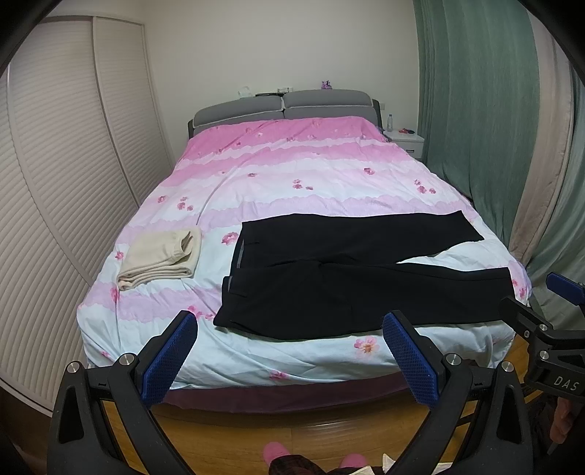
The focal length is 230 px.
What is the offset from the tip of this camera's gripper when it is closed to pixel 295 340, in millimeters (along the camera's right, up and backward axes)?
(13, -160, -320)

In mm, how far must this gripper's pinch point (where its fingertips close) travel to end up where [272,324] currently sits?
367

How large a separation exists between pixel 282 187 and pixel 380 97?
6.164 ft

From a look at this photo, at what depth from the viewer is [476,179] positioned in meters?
1.25

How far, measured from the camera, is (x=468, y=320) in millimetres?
418

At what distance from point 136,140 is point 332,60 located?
1978 millimetres

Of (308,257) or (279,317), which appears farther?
(308,257)

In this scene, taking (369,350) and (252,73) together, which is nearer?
(369,350)

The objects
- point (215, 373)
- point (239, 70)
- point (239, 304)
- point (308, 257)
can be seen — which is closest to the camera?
point (215, 373)

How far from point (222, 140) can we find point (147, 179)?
2.941 feet

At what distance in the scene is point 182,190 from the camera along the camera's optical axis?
1.03m

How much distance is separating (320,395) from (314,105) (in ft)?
6.75

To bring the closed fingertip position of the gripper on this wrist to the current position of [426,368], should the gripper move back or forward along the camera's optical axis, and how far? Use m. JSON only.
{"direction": "back", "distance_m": 0.061}

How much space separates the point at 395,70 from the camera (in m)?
1.55

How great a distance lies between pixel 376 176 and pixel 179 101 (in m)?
2.12

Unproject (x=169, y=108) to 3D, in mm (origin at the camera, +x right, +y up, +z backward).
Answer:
(-1261, 1483, -1773)

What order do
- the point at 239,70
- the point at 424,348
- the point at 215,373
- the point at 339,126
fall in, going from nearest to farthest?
the point at 424,348
the point at 215,373
the point at 339,126
the point at 239,70

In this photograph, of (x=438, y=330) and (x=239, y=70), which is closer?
(x=438, y=330)

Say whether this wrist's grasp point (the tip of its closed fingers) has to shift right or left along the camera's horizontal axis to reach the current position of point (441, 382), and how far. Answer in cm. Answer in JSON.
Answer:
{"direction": "right", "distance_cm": 5.9}

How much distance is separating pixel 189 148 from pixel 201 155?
0.19m

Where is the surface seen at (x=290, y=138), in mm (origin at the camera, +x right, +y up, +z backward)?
(4, 749, -1383)

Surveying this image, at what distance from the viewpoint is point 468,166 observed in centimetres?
130.1

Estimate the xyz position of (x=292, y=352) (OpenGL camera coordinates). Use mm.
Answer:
(7, -214, -432)

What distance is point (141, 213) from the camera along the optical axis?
936 millimetres

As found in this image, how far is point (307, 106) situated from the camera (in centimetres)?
169.7

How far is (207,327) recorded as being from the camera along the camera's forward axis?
49.5 centimetres

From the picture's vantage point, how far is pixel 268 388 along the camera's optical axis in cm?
47.2
